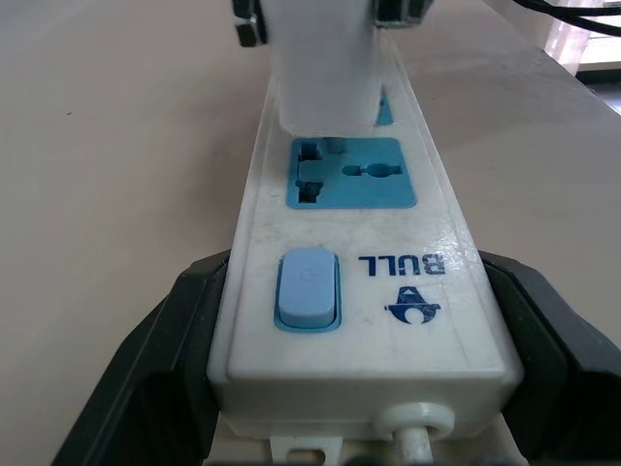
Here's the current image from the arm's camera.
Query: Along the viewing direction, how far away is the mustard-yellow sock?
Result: I'd need a view that shows the mustard-yellow sock, and this one doesn't.
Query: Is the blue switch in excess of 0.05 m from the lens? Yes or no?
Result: yes
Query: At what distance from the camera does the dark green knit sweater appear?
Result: This photo doesn't show any dark green knit sweater.
